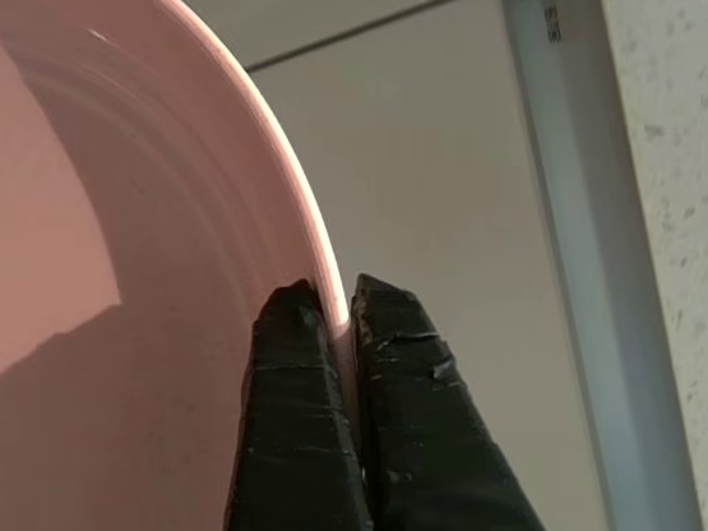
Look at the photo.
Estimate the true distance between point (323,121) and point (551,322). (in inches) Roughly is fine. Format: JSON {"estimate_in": 5}
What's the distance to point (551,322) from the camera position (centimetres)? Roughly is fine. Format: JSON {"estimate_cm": 34}
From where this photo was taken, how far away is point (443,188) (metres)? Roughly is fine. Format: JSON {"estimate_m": 0.35}
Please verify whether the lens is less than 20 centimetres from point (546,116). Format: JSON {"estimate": false}
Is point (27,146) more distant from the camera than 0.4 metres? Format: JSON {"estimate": false}
